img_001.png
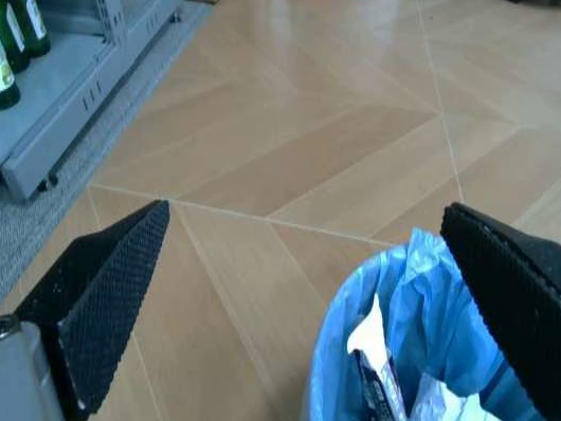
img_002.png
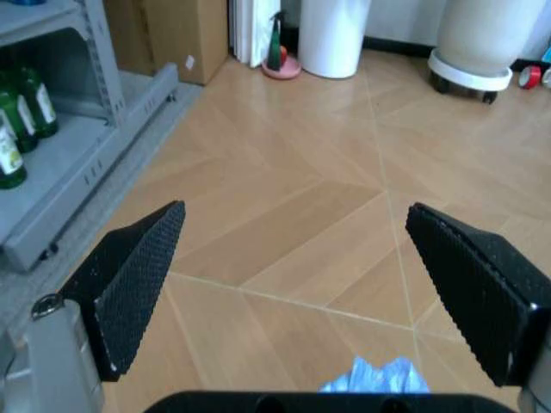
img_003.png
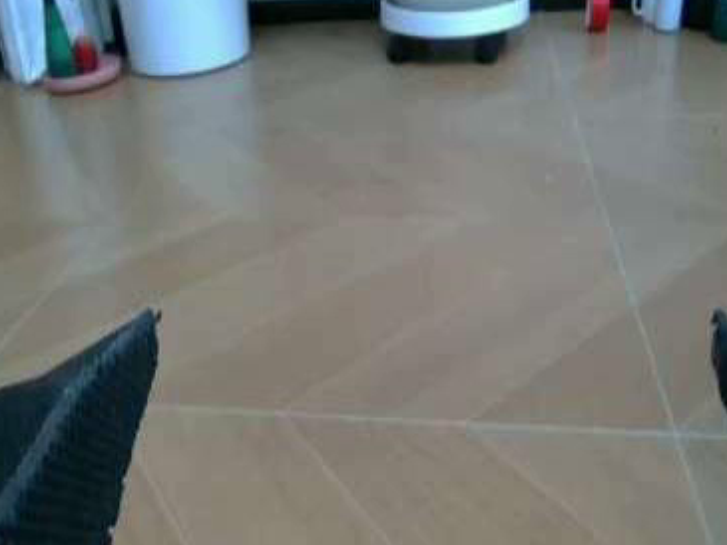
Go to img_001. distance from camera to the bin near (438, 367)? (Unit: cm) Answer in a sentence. I'd estimate 35.9 cm.
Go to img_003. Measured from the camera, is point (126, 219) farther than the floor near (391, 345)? Yes.
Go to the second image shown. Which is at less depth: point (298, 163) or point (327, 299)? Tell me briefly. Closer: point (327, 299)
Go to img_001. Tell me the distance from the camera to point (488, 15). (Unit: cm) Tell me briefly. 126.2 cm from the camera.
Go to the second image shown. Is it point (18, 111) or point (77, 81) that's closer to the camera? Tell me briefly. point (18, 111)
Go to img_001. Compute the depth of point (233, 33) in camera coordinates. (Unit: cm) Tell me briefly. 115.9 cm from the camera.
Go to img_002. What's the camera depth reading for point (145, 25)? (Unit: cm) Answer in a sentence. That's 119.3 cm.
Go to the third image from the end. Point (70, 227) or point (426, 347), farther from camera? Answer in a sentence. The farther one is point (70, 227).
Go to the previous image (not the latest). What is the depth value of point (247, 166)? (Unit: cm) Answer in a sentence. The depth is 93.3 cm.
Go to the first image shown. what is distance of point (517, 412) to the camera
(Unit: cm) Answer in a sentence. I'd say 32.5 cm.
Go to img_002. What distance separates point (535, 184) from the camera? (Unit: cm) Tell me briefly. Looks like 93.5 cm.
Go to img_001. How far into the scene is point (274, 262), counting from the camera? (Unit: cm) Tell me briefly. 60.9 cm.
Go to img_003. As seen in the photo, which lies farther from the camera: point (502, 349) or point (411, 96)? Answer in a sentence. Point (411, 96) is the more distant one.
